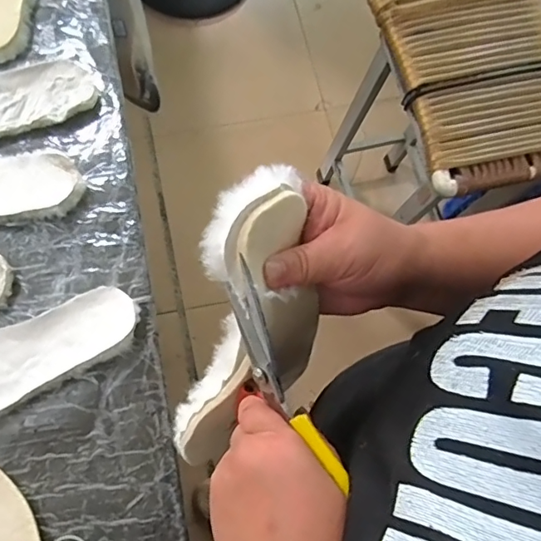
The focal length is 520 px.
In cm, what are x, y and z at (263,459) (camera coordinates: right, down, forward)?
(-0.5, 9.7, 26.3)

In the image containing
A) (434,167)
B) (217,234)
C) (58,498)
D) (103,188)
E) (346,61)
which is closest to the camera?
(217,234)

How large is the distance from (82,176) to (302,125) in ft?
3.498

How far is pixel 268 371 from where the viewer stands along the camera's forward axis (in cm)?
28.8

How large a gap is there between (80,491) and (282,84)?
51.02 inches

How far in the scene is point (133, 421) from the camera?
19.49 inches

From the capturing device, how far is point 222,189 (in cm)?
146.8

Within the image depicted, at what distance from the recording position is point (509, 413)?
0.230m

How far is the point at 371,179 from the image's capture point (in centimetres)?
154.1

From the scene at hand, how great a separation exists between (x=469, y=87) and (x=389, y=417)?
0.761 meters

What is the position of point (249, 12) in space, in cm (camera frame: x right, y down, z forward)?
(-6.9, -74.2, 152.1)

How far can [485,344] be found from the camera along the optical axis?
10.13 inches

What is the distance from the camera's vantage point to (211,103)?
1456mm

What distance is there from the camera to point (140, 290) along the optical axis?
1.738 feet

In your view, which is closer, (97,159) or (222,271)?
(222,271)

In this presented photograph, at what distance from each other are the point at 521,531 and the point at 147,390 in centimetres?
36.8

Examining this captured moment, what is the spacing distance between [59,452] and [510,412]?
41.5cm

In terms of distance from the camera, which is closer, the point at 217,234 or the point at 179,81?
the point at 217,234

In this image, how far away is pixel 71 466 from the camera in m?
0.479

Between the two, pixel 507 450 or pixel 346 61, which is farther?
pixel 346 61

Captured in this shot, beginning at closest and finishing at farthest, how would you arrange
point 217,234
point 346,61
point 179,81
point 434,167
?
point 217,234 → point 434,167 → point 179,81 → point 346,61

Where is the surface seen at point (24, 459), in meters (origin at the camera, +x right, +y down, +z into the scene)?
(-0.242, 0.185, 0.476)

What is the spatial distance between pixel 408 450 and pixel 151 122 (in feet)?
4.288
